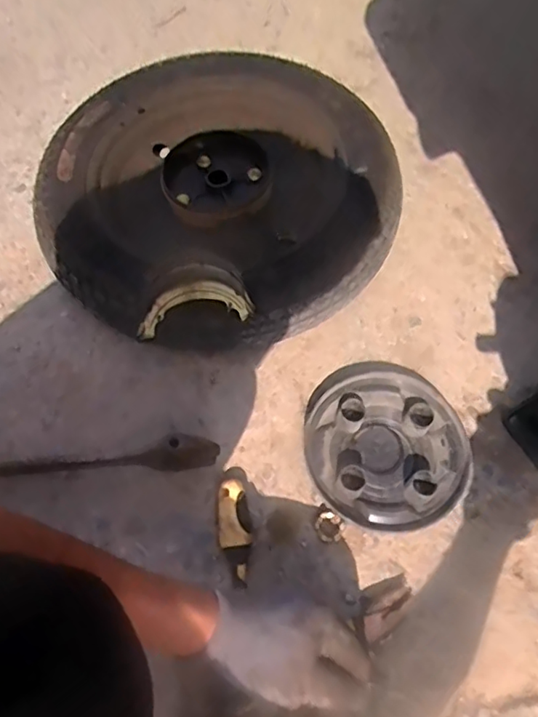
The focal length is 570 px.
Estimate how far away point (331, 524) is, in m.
0.568
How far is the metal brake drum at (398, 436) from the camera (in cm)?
60.0
